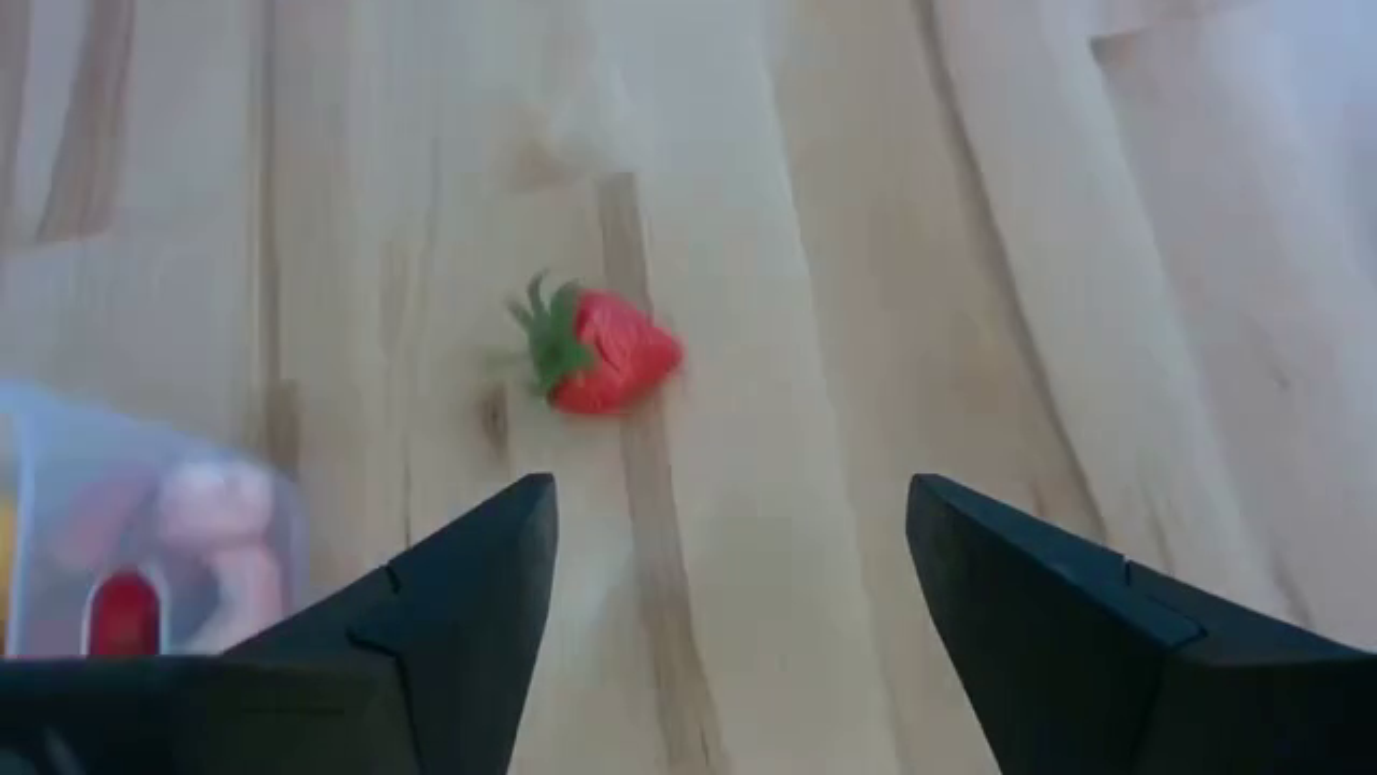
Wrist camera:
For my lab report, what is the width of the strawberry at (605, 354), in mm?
31mm
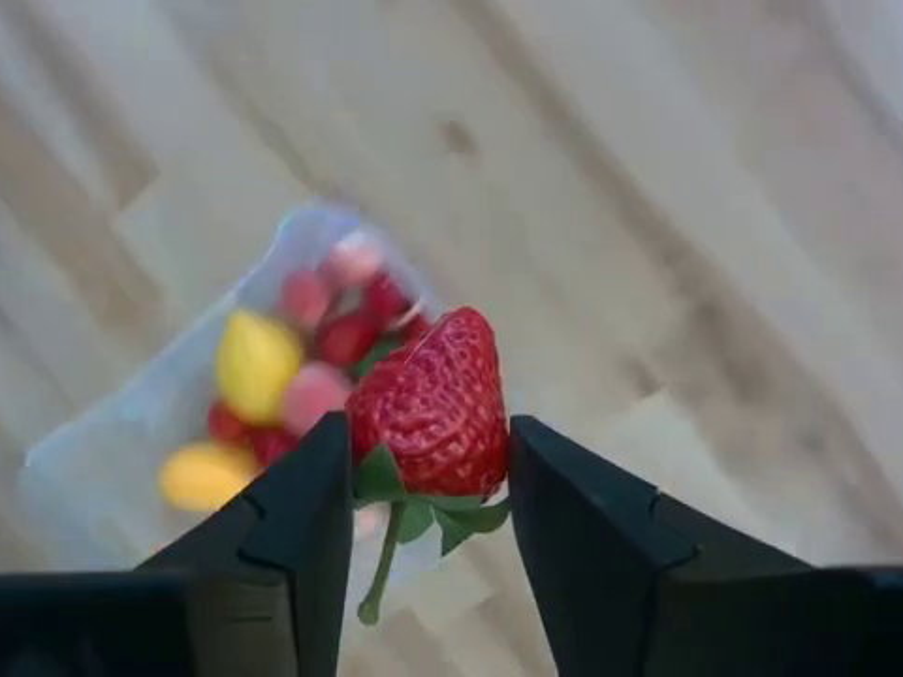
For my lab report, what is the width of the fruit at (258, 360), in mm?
37mm
